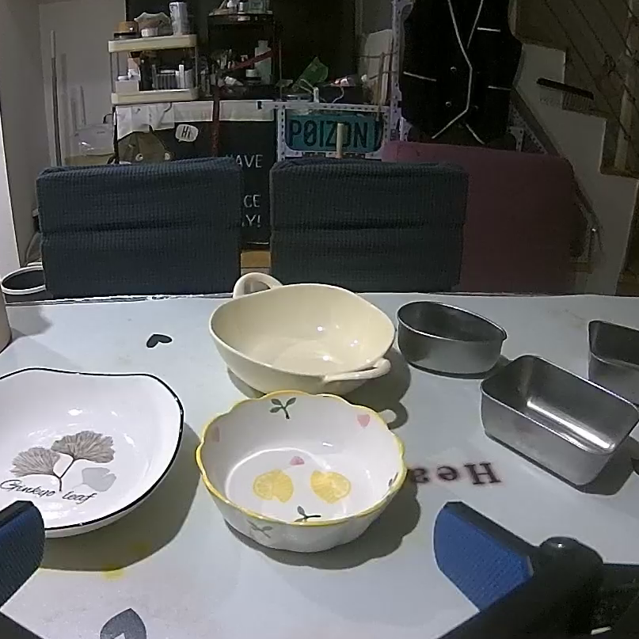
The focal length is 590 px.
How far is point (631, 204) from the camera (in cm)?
207.2
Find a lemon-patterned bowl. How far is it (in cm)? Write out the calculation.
Position in the image: (300, 471)
Edges: (200, 471), (405, 471)
Span in the image = 405 - 200 = 205 px
Physical span ≈ 14.1 cm
Distance from the camera = focal length · physical span / span in the image = 590 · 14.1 / 205 = 40.6 cm
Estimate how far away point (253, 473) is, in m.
0.437
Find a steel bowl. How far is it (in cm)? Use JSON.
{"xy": [431, 336], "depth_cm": 54.7}
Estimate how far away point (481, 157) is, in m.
1.828
